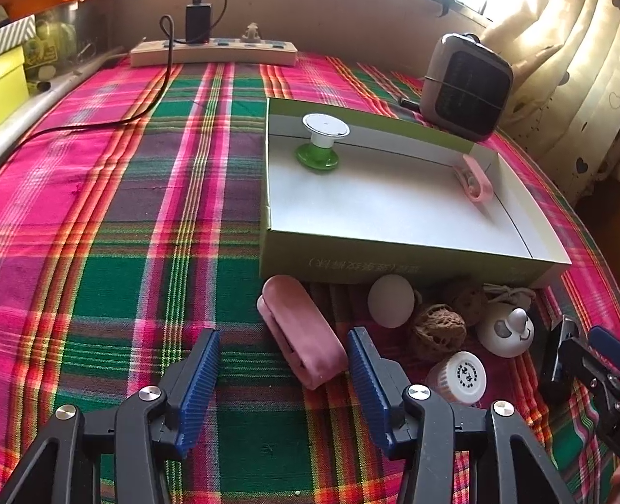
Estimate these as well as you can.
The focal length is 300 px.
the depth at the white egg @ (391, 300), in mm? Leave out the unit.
135
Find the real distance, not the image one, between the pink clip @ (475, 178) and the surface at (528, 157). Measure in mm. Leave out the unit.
338
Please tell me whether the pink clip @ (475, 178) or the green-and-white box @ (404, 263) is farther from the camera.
pink clip
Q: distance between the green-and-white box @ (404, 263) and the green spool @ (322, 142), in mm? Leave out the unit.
109
